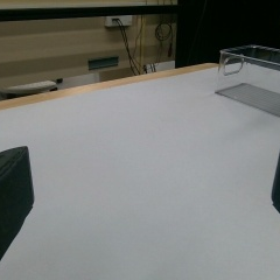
So is pixel (47, 189) further from the camera than 40 cm, would you say?
Answer: no
Straight-line distance, pixel (125, 129) to pixel (55, 150)?
Answer: approximately 9.4 cm
How far does pixel (55, 150) lie from the point of view of this shot?
Answer: approximately 28.5 cm
How far from the camera would you say pixel (125, 129) is?
Answer: approximately 33.3 cm
Distance of pixel (78, 252) from the lens?
Answer: approximately 17.4 cm
Tell me how far into the scene pixel (112, 145) sits, measured from the camera.
Answer: approximately 29.9 cm
Estimate depth: pixel (255, 150).
Answer: approximately 30.1 cm
Please report the distance between the lens and pixel (172, 193).
Answer: approximately 23.2 cm
